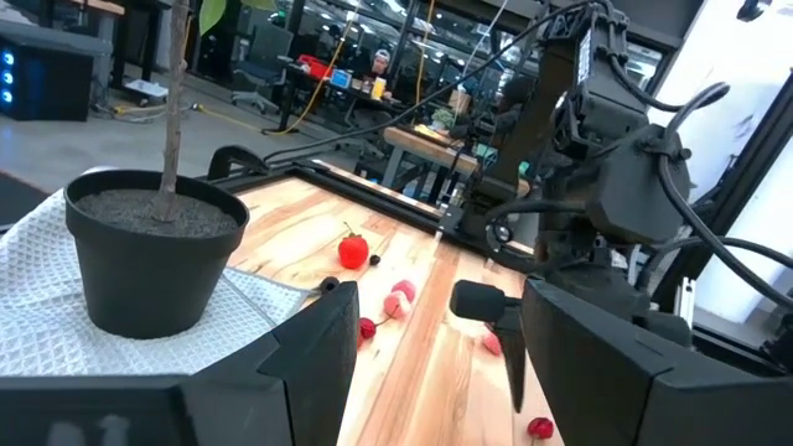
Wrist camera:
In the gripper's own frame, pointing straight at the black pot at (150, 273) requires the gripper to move down.
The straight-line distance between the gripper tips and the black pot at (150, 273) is 24.4 centimeters.
